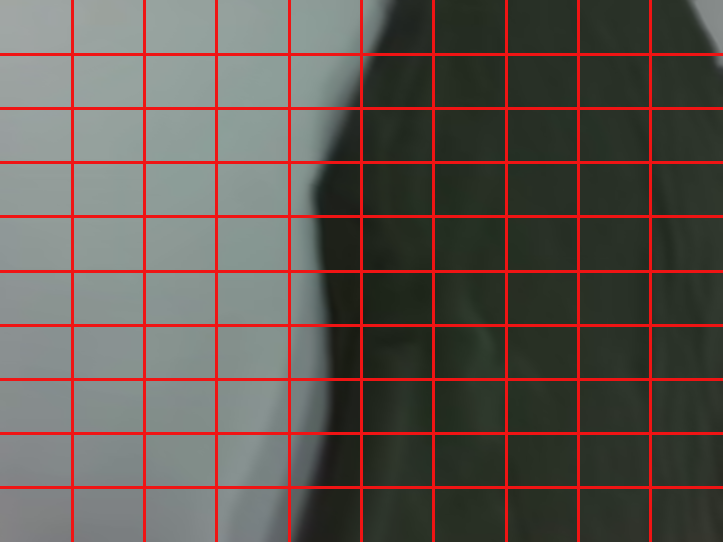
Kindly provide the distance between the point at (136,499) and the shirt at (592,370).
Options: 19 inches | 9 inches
9 inches
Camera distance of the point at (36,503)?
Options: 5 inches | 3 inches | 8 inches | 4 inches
8 inches
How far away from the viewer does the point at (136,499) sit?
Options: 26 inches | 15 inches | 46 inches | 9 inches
9 inches
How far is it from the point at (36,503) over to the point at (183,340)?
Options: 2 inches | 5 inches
2 inches
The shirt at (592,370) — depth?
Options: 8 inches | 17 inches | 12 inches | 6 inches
17 inches
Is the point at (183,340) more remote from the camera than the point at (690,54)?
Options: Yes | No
No
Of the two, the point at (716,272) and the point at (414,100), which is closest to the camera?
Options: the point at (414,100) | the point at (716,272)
the point at (414,100)
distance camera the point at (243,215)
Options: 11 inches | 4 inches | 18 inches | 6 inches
11 inches
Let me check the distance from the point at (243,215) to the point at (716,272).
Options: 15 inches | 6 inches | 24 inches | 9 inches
15 inches
